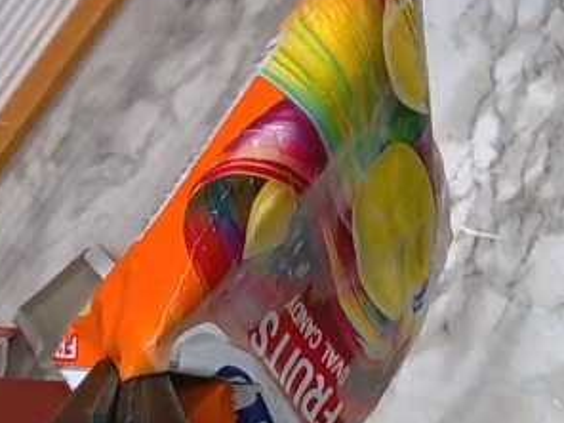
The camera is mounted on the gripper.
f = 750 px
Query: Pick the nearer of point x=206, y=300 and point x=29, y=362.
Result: point x=206, y=300
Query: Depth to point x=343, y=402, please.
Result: about 16.6 centimeters
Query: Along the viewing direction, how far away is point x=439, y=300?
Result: about 43.6 centimeters
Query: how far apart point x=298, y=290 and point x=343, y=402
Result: about 3.2 centimeters
